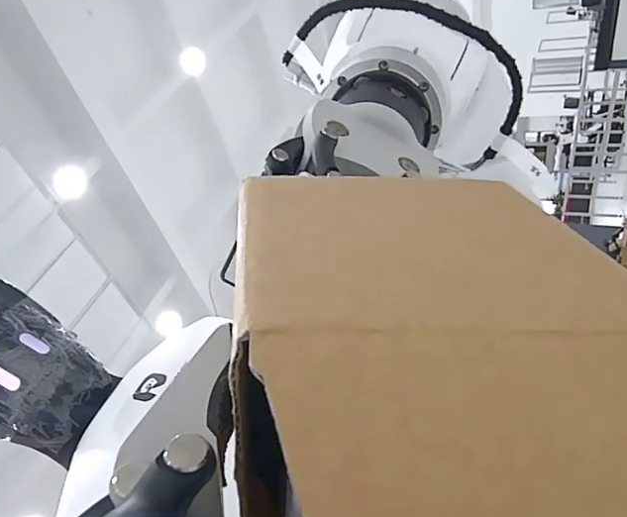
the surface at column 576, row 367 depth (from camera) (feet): 0.3
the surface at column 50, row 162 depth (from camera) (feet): 12.4
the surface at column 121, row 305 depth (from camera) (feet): 13.7
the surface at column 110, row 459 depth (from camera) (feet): 1.2
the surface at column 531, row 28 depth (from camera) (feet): 19.8
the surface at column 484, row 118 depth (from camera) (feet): 1.0
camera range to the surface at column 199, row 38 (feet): 16.2
